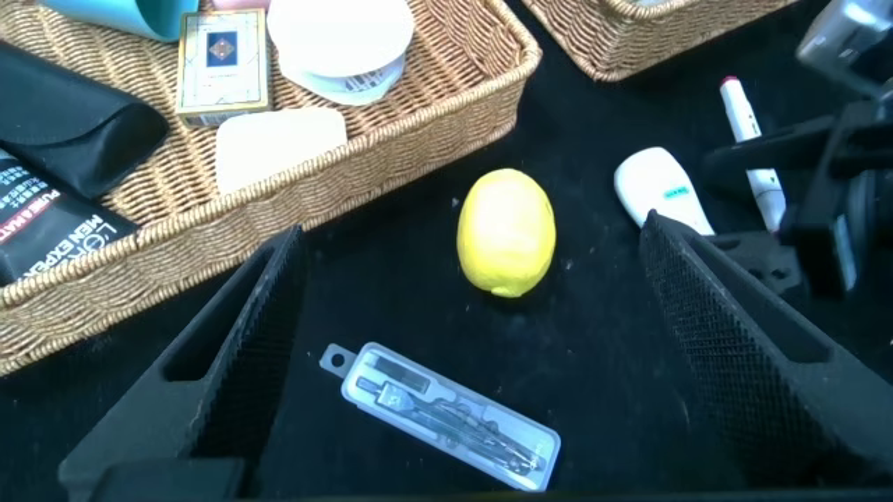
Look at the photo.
- Who's closer to the camera, the white marker near column 740, row 112 or the lemon? Answer in a sentence.
- The lemon is closest.
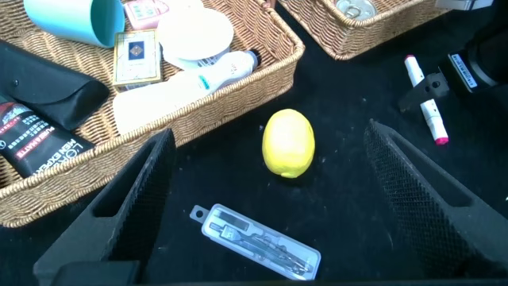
- Who's closer to the camera, the white marker near column 434, row 127 or the lemon? Answer in a sentence.
- The lemon is closest.
